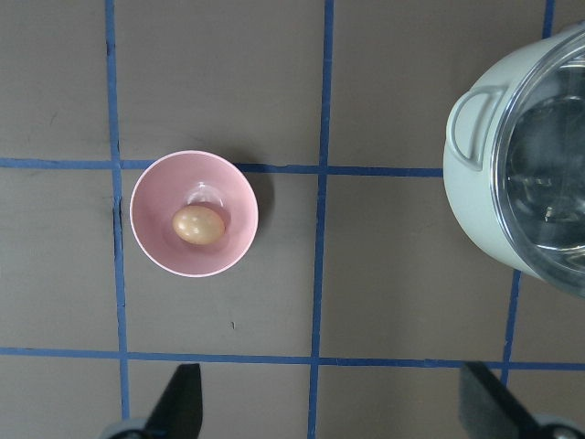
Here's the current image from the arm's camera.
[INFO] the egg width (cm): 5.7
